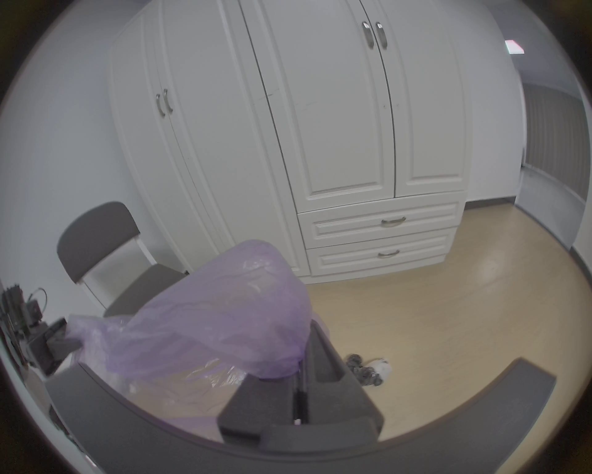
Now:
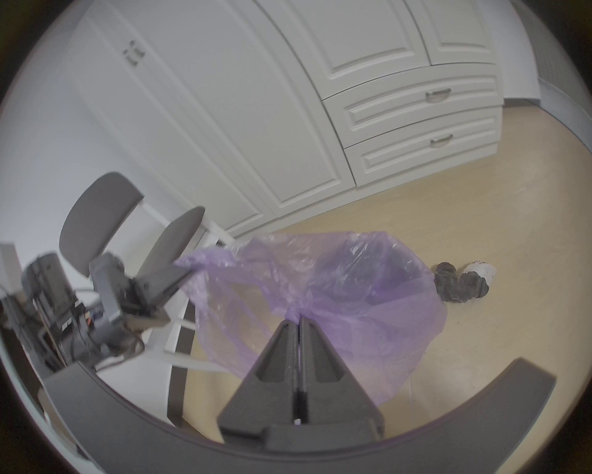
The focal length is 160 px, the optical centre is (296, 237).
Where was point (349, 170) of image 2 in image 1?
[307, 263]
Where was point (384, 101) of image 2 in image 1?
[345, 223]
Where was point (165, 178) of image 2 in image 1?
[161, 218]
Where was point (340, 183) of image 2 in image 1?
[299, 270]
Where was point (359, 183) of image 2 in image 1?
[314, 273]
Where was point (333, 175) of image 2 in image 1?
[294, 264]
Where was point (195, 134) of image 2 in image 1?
[195, 200]
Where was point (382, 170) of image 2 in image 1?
[333, 268]
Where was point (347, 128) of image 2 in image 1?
[311, 236]
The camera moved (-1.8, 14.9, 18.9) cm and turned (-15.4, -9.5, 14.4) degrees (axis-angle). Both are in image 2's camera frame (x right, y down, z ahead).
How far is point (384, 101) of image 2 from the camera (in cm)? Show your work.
Match in image 1: (345, 223)
Lens distortion: too large to triangulate
Estimated depth ≈ 37.1 cm
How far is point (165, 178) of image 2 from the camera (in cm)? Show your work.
Match in image 1: (161, 218)
Lens distortion: too large to triangulate
Estimated depth ≈ 60.0 cm
